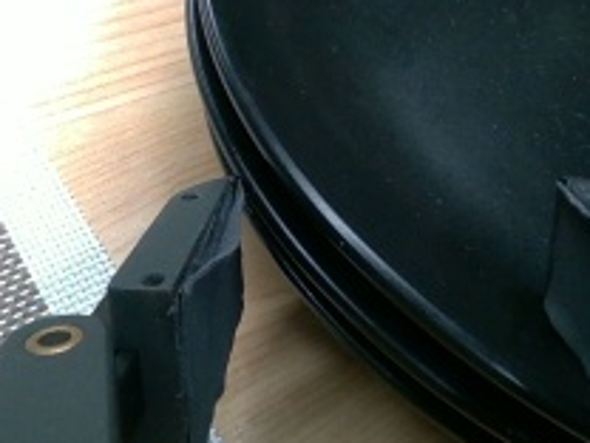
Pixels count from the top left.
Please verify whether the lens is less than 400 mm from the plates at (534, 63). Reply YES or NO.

YES

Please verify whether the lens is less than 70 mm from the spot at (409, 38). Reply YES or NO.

NO

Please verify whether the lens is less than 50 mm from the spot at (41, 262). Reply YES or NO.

NO

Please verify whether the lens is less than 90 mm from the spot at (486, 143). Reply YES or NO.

NO

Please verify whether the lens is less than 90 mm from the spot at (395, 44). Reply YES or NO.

NO

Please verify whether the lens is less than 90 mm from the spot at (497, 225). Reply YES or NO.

NO

